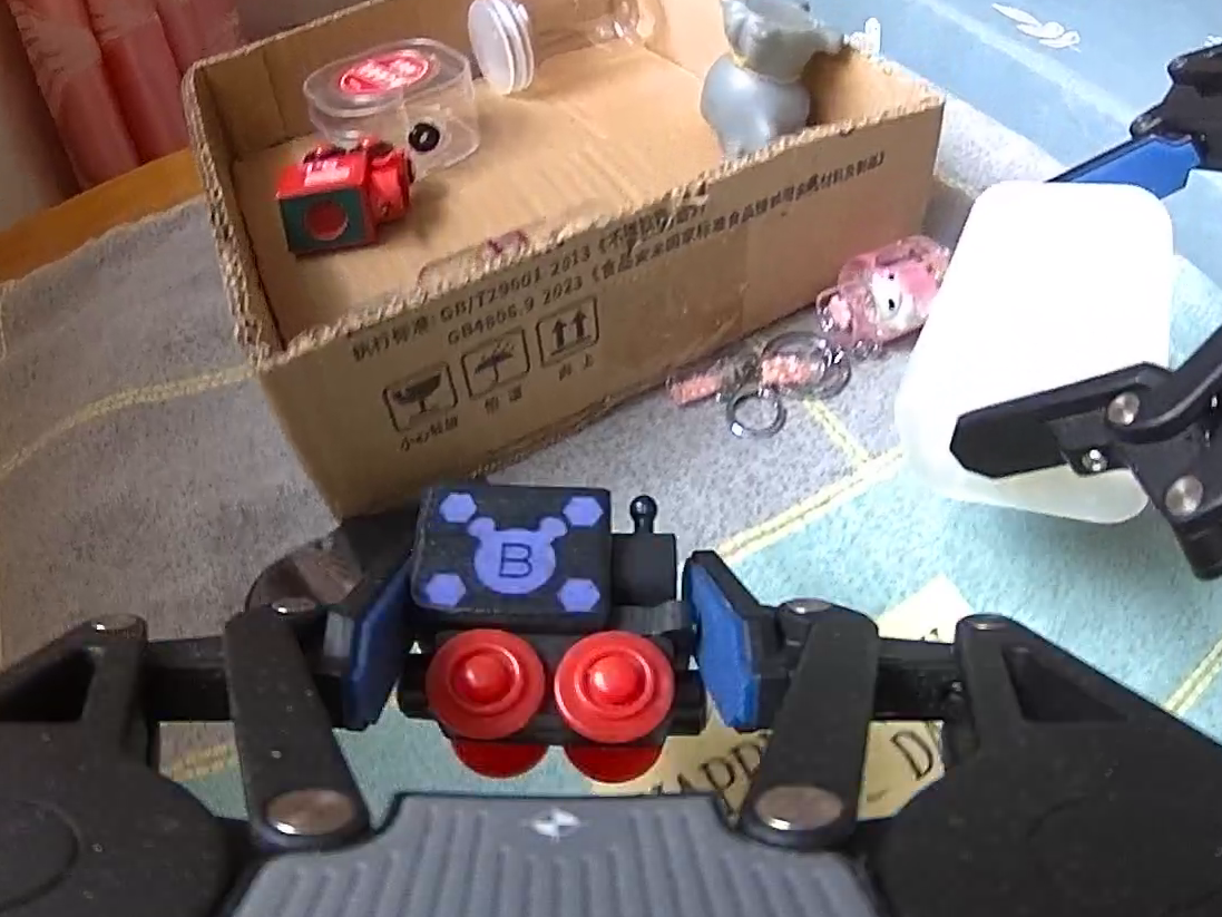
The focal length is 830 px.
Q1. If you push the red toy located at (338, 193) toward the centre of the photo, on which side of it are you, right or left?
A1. left

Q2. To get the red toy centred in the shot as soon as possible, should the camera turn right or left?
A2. left

